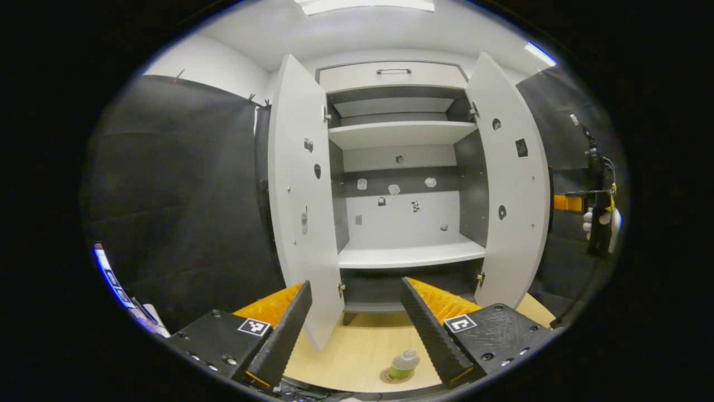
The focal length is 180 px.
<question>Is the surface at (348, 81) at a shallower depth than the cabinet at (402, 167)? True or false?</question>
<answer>true</answer>
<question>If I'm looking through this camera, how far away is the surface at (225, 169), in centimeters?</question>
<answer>76.2 cm</answer>
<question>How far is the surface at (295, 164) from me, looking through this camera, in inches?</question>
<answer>11.4 in</answer>
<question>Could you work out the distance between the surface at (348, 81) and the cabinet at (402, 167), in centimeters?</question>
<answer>41.3 cm</answer>
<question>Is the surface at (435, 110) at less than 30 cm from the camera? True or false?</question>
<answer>false</answer>
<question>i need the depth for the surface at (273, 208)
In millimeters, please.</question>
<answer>235 mm</answer>
